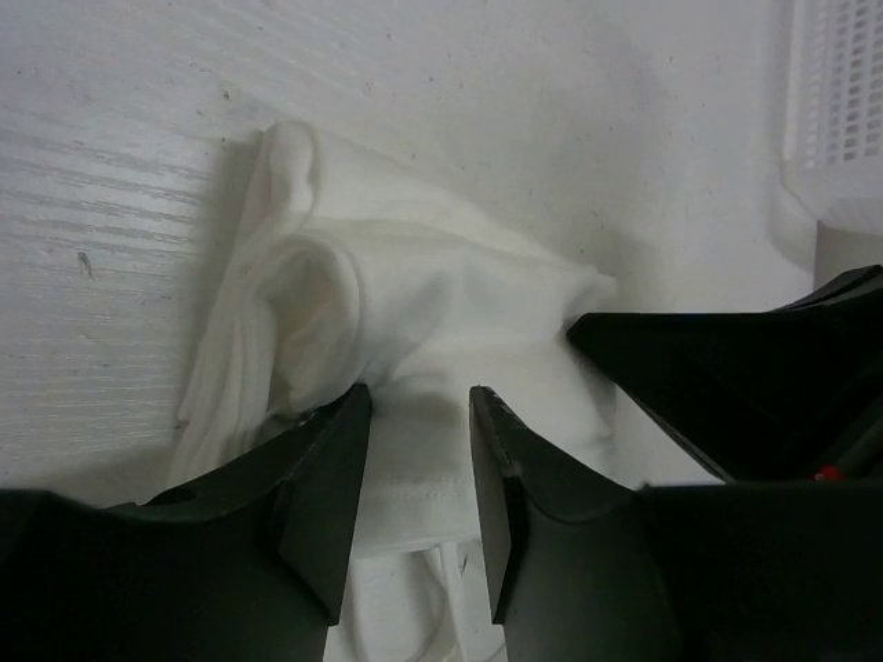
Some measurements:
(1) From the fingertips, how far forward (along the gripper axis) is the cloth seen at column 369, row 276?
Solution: 0.8 cm
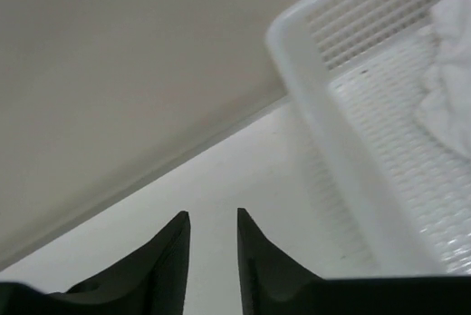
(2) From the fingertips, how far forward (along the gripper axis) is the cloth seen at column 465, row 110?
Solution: 19.3 cm
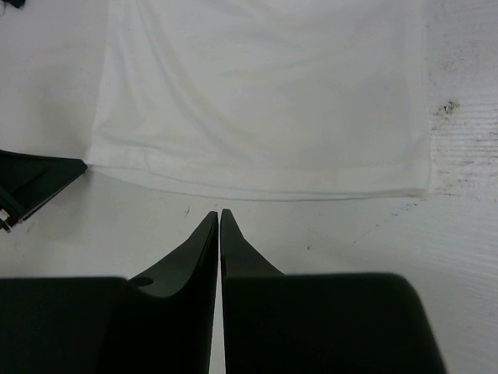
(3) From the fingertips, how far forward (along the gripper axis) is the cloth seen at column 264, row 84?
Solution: 13.3 cm
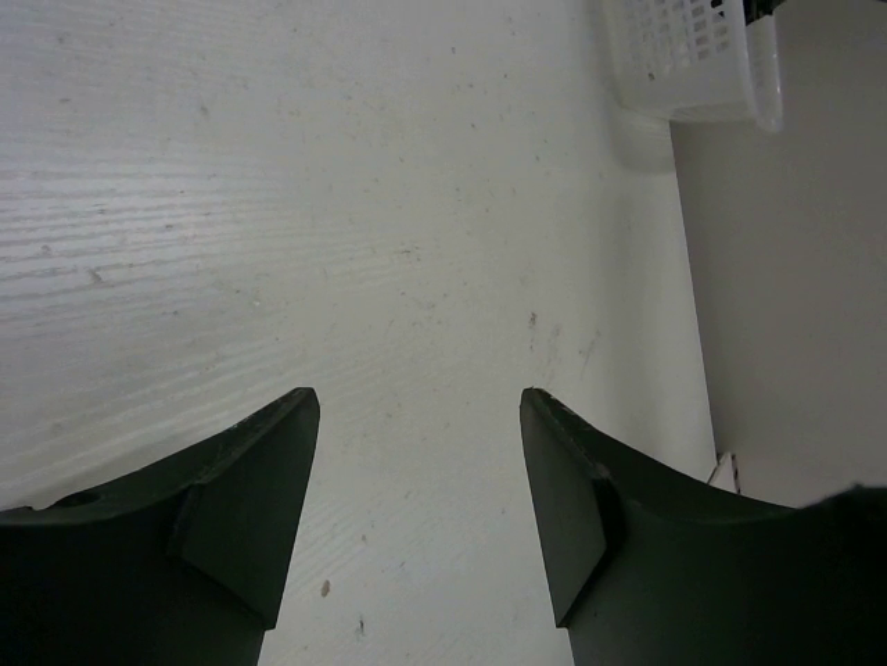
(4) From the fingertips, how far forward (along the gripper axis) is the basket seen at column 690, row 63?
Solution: 35.2 cm
